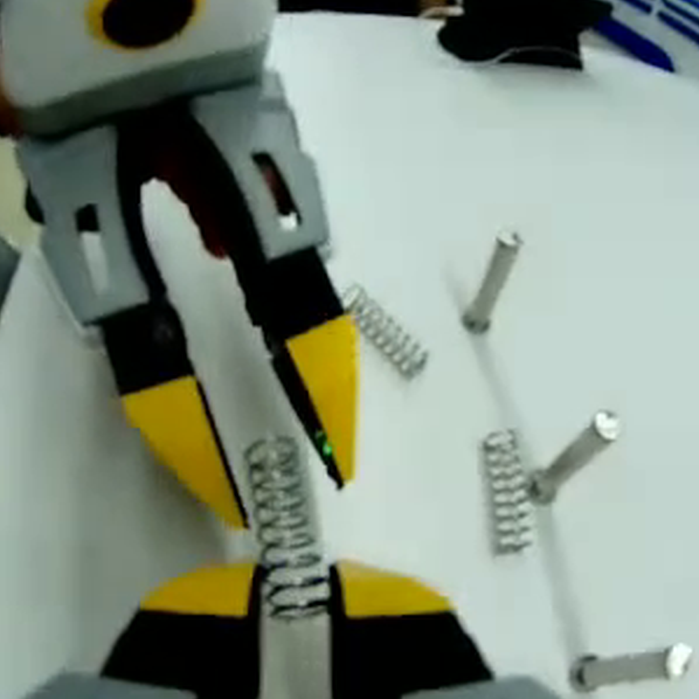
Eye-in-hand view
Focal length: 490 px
Of the two upright gridlines in a rule-of-thirds overlay, which one, right or left, is closer to the pin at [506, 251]?
right
Would tapping the pin from the right move it closer to the middle of the image?
yes
